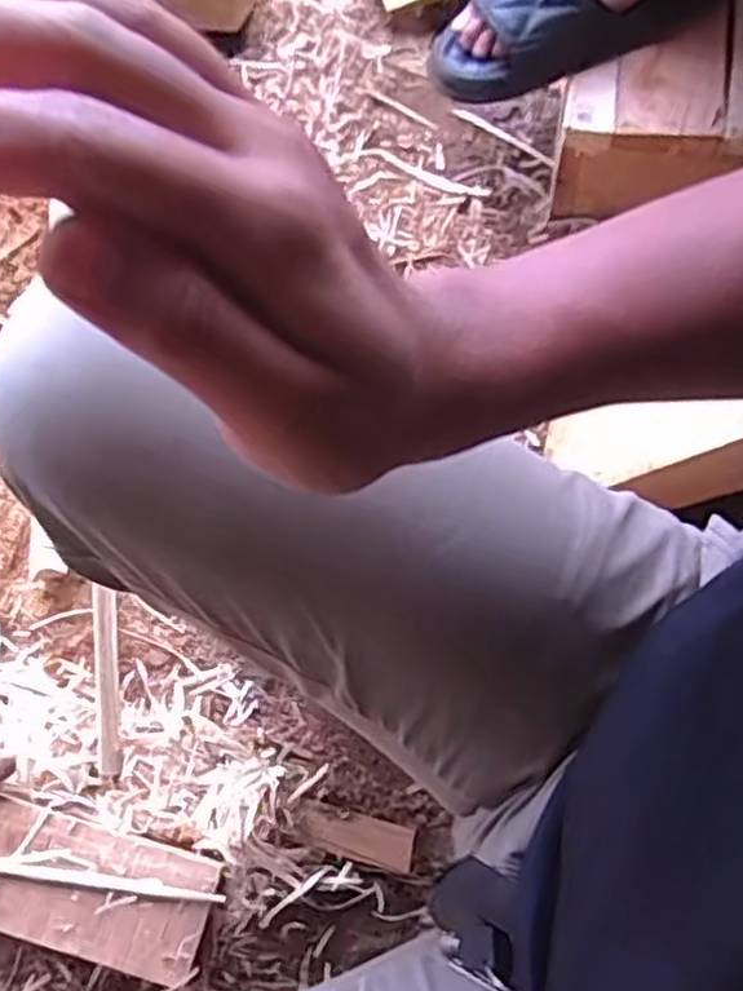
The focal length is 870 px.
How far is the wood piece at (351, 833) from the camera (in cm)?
73.7
